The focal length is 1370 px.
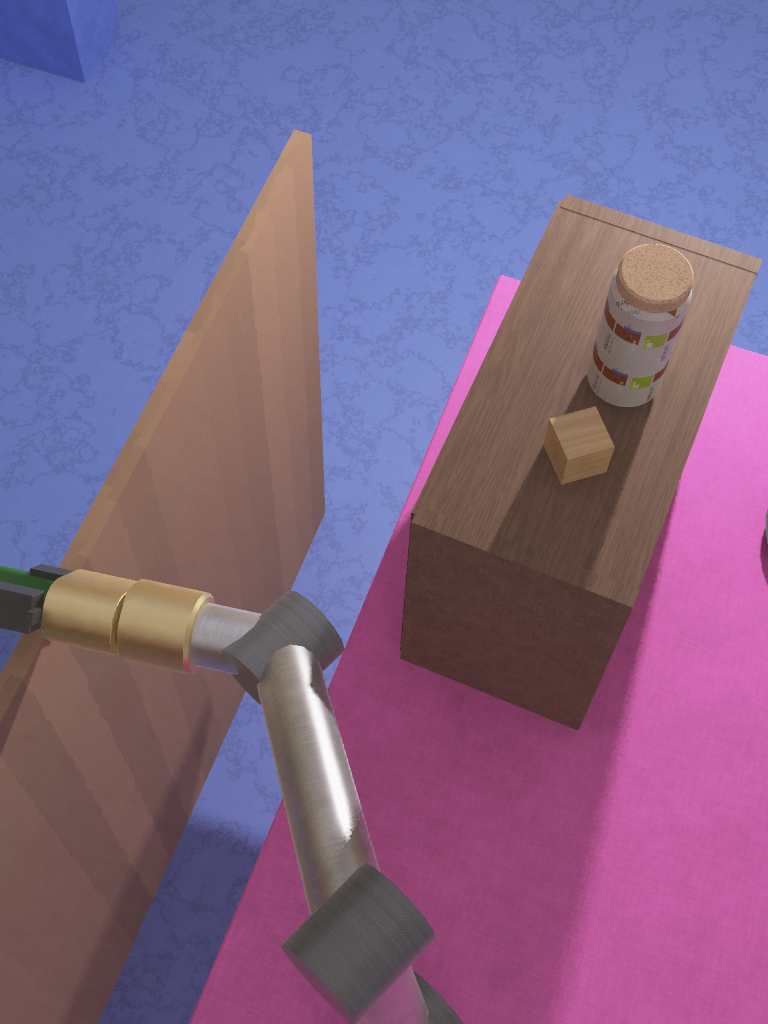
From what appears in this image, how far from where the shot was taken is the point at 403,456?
2298 mm

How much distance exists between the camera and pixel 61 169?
257.6cm

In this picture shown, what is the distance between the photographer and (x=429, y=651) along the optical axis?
128.3 cm

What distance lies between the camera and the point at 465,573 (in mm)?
1114

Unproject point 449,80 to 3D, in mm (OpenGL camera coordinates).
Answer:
(129, 849, -2703)

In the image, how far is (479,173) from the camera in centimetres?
259.3

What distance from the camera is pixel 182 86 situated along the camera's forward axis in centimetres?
268.1

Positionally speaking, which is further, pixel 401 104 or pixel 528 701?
pixel 401 104

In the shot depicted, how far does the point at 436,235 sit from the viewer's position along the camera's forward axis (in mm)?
2521

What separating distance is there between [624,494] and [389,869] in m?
0.408

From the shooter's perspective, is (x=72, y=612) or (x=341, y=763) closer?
(x=341, y=763)

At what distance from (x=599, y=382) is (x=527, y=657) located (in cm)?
25.4

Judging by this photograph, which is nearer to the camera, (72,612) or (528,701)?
(72,612)

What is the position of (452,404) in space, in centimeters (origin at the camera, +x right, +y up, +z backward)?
(7.3, 11.5, -146.6)

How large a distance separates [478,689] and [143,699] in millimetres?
446

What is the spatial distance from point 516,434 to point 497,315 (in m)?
0.434

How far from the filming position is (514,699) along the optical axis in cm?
129.7
